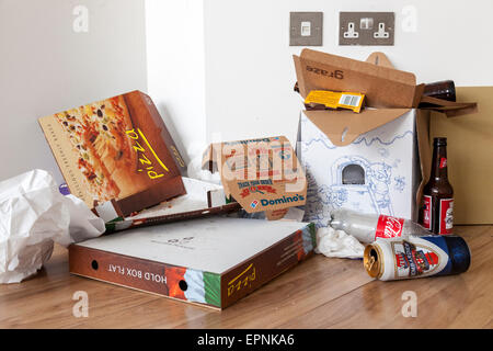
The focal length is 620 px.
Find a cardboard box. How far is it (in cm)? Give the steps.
Location: (196, 257)
Opposite edges: (69, 263), (312, 250)
Apparent size = sqrt((312 - 69)**2 + (263 - 250)**2) = 243 px
Real size ~ 37.2 cm
Depth = focal length * real size / apparent size = 620 * 37.2 / 243 = 94.9 cm
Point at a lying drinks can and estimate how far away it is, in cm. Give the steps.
Location: (416, 257)
Opposite edges: (363, 260), (470, 253)
Apparent size = sqrt((470 - 363)**2 + (260 - 253)**2) = 107 px
Real size ~ 16.5 cm
Depth = focal length * real size / apparent size = 620 * 16.5 / 107 = 95.6 cm
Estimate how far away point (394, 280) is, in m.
0.95
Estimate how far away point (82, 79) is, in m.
1.32
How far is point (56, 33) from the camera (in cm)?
126.1
